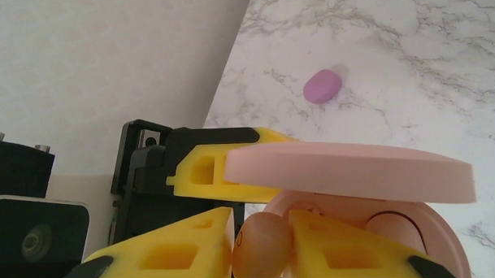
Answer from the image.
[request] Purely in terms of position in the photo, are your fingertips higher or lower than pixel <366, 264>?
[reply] higher
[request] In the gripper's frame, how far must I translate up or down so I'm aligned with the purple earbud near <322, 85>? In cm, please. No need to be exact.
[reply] 12 centimeters down
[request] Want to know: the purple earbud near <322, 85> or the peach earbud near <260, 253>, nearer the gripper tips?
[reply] the peach earbud
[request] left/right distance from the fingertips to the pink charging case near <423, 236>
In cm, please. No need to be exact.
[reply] 4 centimeters to the right
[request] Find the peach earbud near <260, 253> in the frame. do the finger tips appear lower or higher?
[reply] higher
